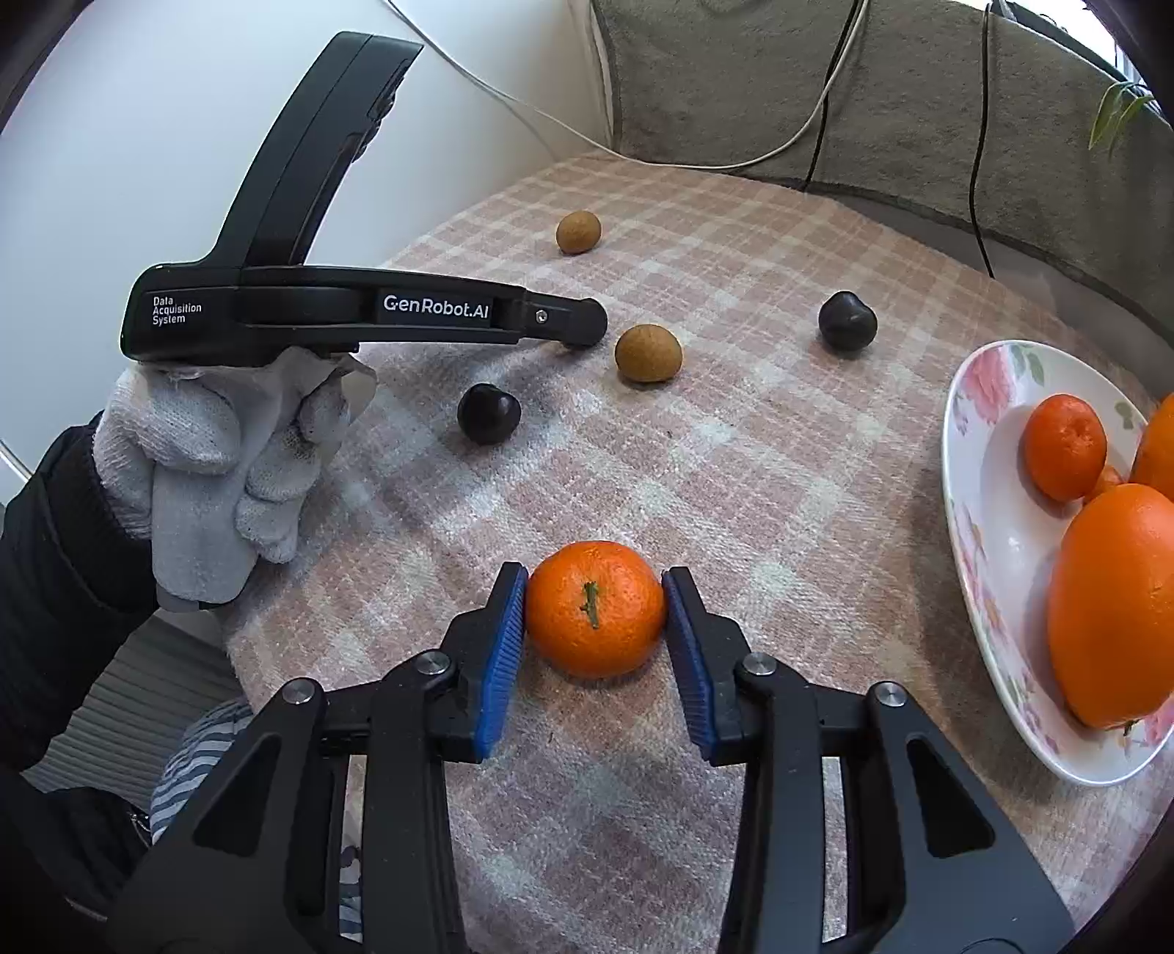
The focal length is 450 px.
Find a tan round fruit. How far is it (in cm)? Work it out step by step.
Location: (650, 356)
Edge pixels: (615, 353), (682, 353)
Size in pixels = 682 − 615 = 67 px
True size ≈ 2.8 cm
Depth = focal length × true size / size in pixels = 450 × 2.8 / 67 = 18.8 cm
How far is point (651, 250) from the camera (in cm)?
25.0
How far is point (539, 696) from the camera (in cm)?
11.9
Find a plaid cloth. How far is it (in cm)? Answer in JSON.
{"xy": [784, 472], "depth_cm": 15.0}
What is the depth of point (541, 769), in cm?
10.6
